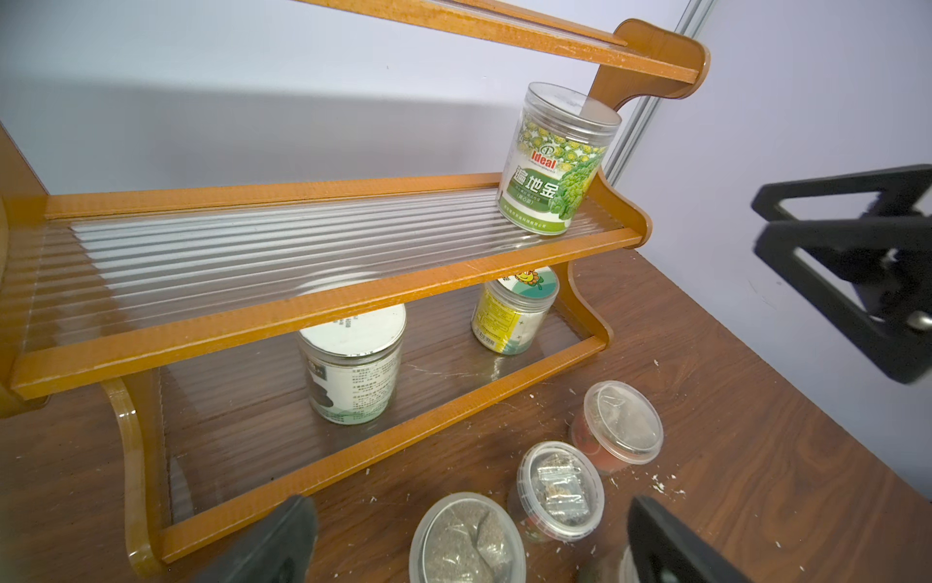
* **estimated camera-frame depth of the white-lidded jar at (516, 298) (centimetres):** 34.4
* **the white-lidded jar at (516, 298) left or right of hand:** right
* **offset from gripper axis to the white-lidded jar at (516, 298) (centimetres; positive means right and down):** [5.3, 5.5]
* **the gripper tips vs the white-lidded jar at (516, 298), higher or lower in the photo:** lower
